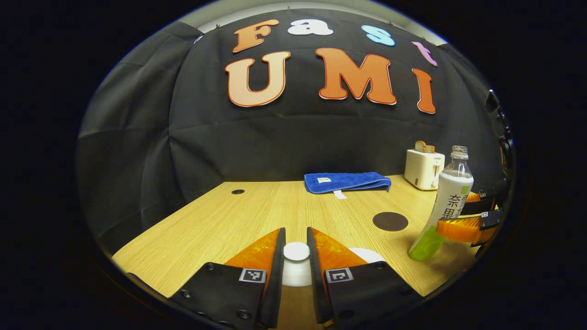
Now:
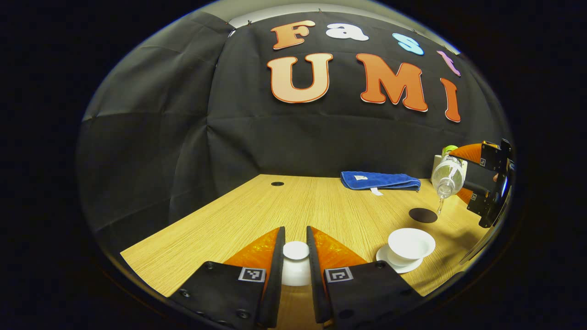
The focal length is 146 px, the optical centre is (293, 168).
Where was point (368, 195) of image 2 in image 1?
[330, 199]
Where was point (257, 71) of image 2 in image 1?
[217, 76]
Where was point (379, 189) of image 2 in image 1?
[343, 191]
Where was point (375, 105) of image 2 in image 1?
[336, 102]
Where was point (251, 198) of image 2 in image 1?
[208, 208]
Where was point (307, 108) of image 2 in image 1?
[265, 111]
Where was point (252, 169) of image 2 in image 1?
[216, 177]
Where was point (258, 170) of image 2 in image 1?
[222, 178]
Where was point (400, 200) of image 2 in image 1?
[366, 203]
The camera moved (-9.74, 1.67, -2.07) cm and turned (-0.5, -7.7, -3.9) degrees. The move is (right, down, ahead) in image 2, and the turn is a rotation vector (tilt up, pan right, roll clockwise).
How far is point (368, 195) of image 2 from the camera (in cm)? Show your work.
In image 1: (330, 199)
Lens distortion: too large to triangulate
Depth ~ 50.7 cm
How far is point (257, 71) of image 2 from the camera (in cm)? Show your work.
In image 1: (217, 76)
Lens distortion: too large to triangulate
Depth ~ 58.1 cm
